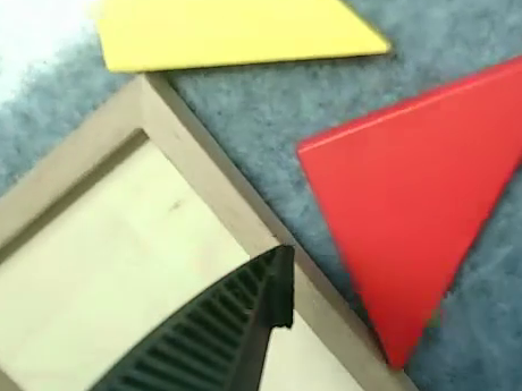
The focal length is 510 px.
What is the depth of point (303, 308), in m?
0.139
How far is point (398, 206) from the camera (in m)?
0.125
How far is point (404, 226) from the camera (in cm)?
12.6
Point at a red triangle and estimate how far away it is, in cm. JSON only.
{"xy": [437, 187], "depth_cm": 12.2}
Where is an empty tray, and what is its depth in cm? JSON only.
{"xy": [211, 164], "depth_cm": 12.9}
